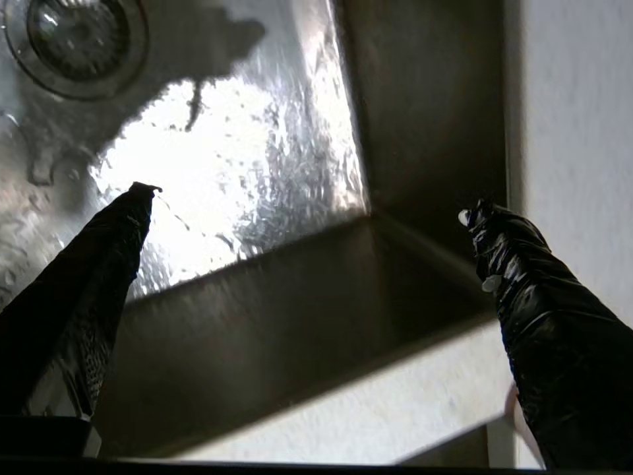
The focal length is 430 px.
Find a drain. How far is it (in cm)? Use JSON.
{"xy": [76, 38], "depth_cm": 36.7}
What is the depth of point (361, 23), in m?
0.366
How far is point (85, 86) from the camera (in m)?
0.384
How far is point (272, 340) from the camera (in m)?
0.378
